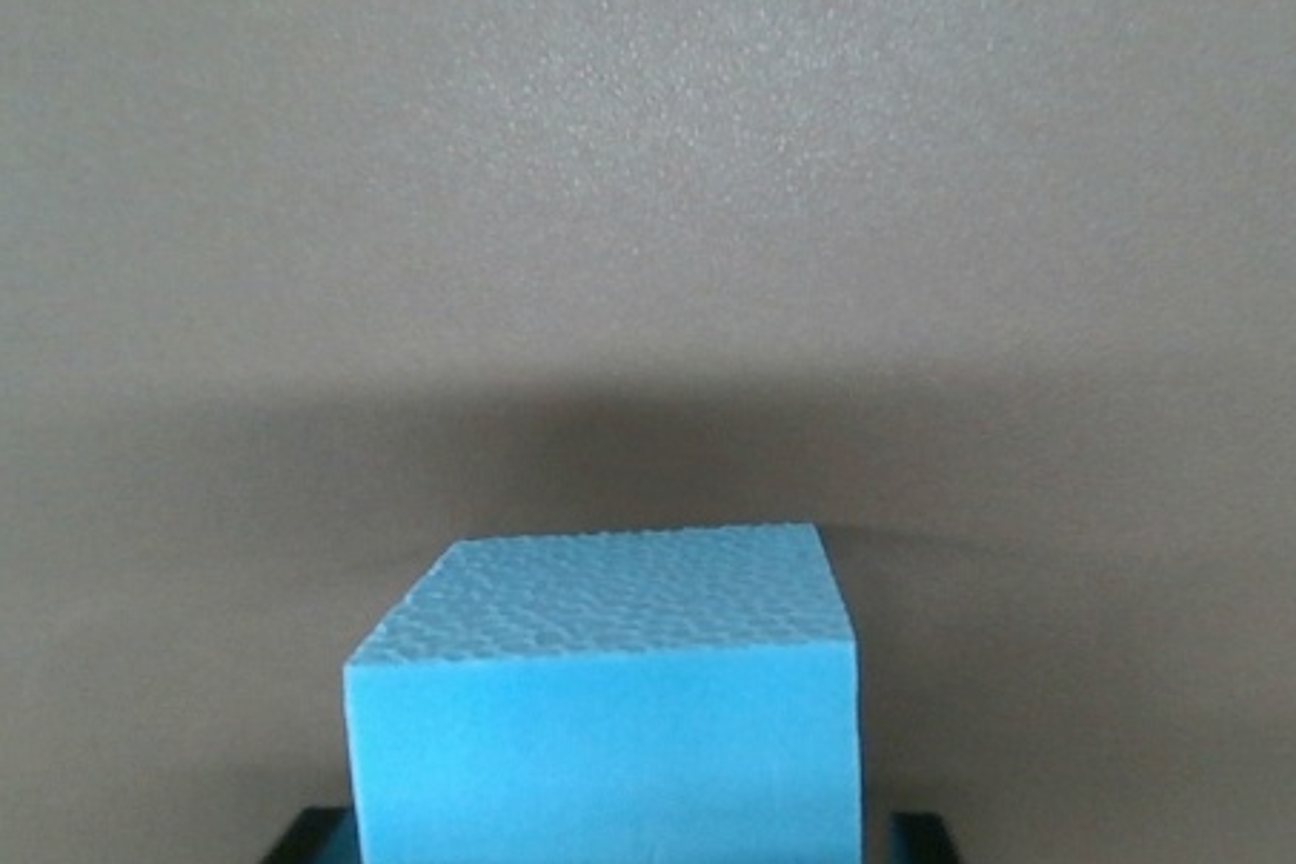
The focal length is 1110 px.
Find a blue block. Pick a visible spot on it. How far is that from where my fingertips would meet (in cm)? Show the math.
Where the fingertips would meet: pixel (623, 852), depth ≈ 16.4 cm
Blue block: pixel (605, 722), depth ≈ 12.5 cm
Ahead = object depth - fingertip depth = 12.5 - 16.4 = -3.9 cm
Right of the fingertips ≈ 0.0 cm
Down from the fingertips ≈ -3.0 cm
Total distance = √(ahead² + right² + down²) = √((-3.9)² + 0.0² + (-3.0)²) = 4.9 cm
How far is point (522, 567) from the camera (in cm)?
16.3
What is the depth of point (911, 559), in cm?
18.0
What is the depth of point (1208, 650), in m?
0.182
